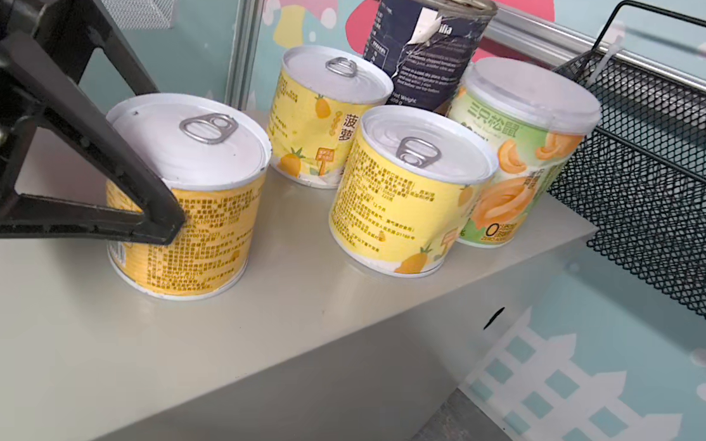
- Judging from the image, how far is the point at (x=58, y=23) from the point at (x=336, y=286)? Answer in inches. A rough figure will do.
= 7
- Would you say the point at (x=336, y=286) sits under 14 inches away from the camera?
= Yep.
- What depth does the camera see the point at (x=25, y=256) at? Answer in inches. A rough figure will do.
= 7
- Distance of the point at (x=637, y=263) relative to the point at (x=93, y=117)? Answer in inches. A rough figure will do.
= 16
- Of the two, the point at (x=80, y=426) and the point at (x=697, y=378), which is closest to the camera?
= point at (x=80, y=426)
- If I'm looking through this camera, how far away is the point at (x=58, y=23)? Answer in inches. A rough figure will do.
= 6
